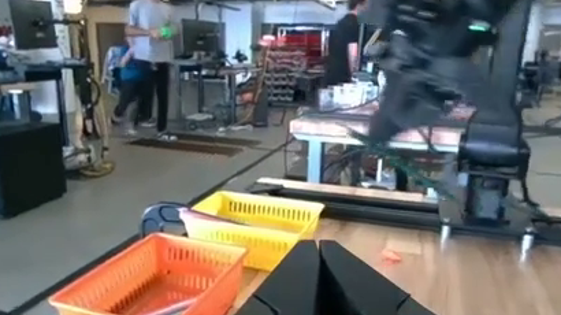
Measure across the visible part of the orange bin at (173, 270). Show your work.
True span ~ 15.7 cm
Opposite edges: (62, 290), (238, 290)
Span in the image = 238 - 62 = 176 px
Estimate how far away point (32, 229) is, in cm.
285.6
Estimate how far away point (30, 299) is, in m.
2.062
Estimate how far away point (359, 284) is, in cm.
8.0
